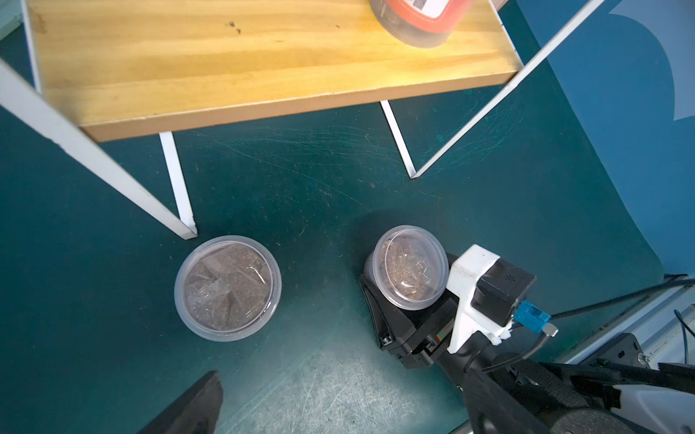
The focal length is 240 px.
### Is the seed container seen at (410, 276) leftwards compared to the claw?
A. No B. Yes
A

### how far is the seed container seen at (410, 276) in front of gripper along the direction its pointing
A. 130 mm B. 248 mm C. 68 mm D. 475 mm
A

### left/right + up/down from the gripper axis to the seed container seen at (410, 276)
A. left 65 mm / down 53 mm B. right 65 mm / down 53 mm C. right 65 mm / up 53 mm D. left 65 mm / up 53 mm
B

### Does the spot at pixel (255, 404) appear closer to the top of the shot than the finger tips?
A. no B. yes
A

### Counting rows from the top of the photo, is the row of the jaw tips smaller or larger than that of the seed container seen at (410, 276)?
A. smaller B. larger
B

